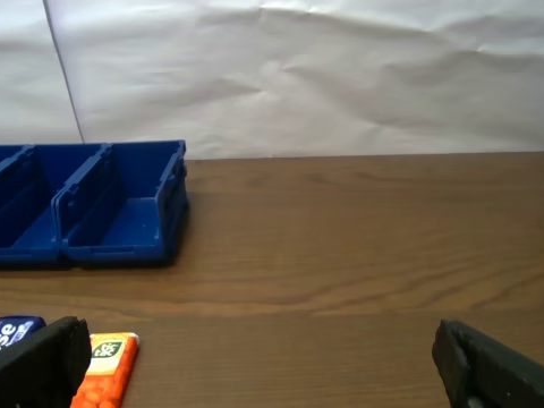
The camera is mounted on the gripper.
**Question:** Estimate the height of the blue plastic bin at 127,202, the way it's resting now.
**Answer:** Its top is 81 mm up.

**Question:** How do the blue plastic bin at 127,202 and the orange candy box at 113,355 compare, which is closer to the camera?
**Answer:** Should be the orange candy box.

